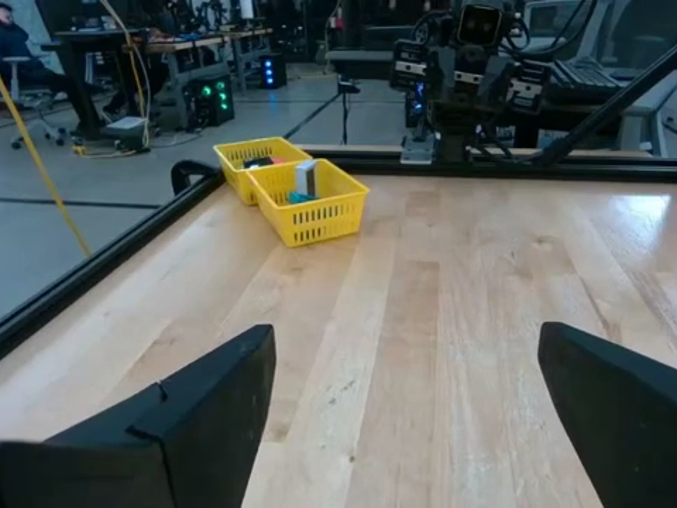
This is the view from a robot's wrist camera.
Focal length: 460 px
Q1. From where this photo was taken, how far away is the spot at pixel 129,57 in mm?
A1. 4222 mm

Q2. Distance from camera: which is greater, the spot at pixel 145,236 or the spot at pixel 364,284?
A2. the spot at pixel 145,236

Q3. Distance of the spot at pixel 422,154 from the lens in mm?
A3. 760 mm

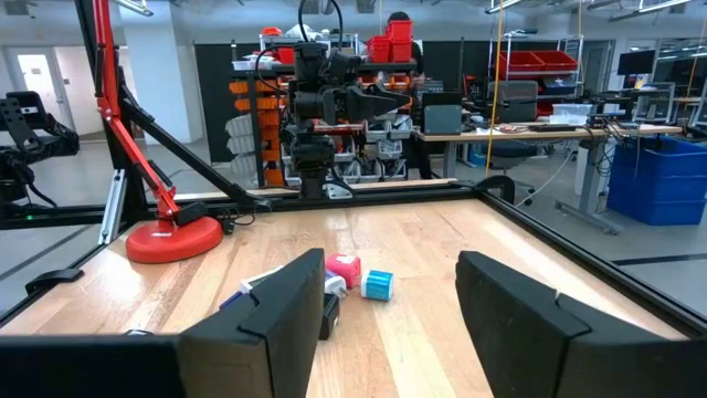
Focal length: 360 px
Q4. From where this photo was taken, how far away is the spot at pixel 48,284 in mm?
A4. 487 mm

Q5. Distance from camera: which is greater, the spot at pixel 249,111 or the spot at pixel 254,232?
A5. the spot at pixel 249,111

Q6. Distance of the spot at pixel 116,167 from the lens in mm?
A6. 676 mm

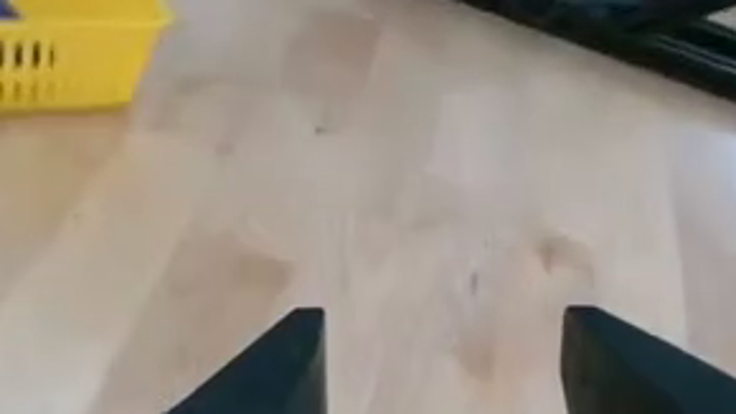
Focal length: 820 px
Q7. From where this photo was taken, how far away is the spot at pixel 379,407 in mm?
A7. 313 mm

Q8. Distance from camera: which is greater, the spot at pixel 435,379 or the spot at pixel 288,384?
A8. the spot at pixel 435,379

Q9. Distance of the spot at pixel 402,212 from the lens in mm?
A9. 395 mm

